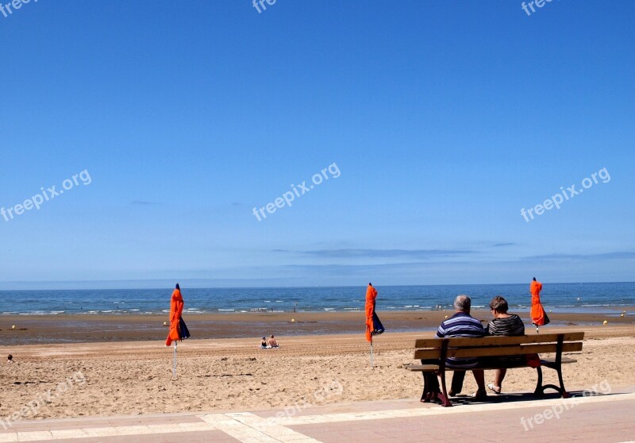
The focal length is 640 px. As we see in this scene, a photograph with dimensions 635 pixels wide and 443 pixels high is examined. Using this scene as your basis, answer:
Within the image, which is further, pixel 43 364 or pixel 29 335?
pixel 29 335

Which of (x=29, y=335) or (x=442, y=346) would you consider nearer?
(x=442, y=346)

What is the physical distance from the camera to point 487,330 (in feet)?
29.2

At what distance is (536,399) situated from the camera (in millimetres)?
8312

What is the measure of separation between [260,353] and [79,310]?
45.5 m

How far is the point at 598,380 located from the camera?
10789 millimetres

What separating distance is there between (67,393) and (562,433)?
758cm

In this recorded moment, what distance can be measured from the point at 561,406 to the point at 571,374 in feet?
14.9

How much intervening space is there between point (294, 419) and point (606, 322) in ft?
112

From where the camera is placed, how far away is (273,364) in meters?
15.2

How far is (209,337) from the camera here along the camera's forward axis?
94.7ft

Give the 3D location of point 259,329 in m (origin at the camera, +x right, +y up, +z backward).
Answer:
(-3.04, -5.73, -33.88)

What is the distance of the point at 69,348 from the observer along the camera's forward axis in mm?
21844

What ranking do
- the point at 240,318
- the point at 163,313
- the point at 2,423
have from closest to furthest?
1. the point at 2,423
2. the point at 240,318
3. the point at 163,313

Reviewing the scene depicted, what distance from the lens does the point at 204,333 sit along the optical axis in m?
31.4

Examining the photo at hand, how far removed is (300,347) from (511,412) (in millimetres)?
14963

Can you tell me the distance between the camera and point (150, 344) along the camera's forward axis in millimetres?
23453

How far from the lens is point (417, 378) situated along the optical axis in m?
11.4

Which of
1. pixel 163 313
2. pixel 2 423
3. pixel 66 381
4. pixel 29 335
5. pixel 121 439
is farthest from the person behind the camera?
pixel 163 313

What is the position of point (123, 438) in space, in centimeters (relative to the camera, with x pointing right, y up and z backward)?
(-183, -205, -605)

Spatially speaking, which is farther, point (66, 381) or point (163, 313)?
point (163, 313)

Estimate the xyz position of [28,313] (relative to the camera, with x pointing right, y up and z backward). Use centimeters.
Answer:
(-2469, -785, -5484)

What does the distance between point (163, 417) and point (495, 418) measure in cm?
365
